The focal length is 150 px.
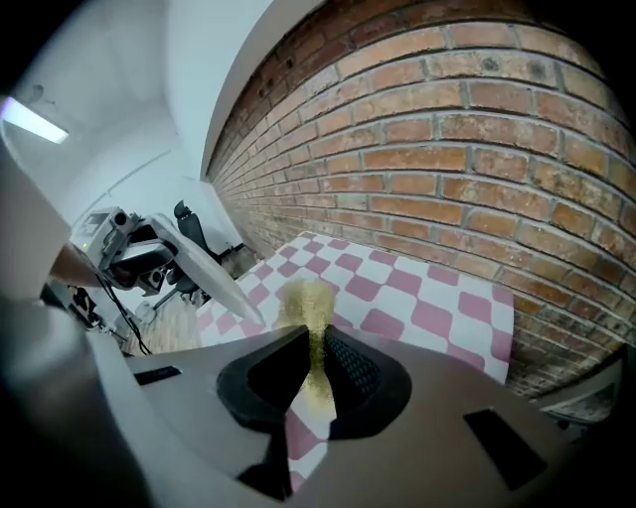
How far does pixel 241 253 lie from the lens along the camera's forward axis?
2539 mm

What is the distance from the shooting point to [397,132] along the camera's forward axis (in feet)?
0.798

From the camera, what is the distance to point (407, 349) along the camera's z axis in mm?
64

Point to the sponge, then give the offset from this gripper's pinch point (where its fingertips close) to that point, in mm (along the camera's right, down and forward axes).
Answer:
(312, 316), offset (4, -6, -4)

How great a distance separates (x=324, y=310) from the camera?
10.2 cm

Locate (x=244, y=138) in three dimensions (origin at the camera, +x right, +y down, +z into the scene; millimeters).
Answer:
(-384, -602, 645)

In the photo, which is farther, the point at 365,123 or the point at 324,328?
the point at 365,123

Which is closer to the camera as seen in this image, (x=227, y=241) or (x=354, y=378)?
(x=354, y=378)

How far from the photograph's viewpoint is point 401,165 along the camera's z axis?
281mm

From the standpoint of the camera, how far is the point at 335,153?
0.381 meters

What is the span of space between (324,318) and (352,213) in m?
0.424

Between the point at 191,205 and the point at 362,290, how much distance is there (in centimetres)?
286.3

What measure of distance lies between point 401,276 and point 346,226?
256 millimetres

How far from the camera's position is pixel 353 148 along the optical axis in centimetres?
33.6

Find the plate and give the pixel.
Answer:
(215,274)

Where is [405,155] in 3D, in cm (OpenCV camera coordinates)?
(19.0, -20.5, 26.1)

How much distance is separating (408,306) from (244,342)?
0.337 m

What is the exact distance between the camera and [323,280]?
17.18 inches

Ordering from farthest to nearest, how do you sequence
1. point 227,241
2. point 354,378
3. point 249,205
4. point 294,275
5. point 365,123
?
point 227,241 > point 249,205 > point 294,275 > point 365,123 > point 354,378
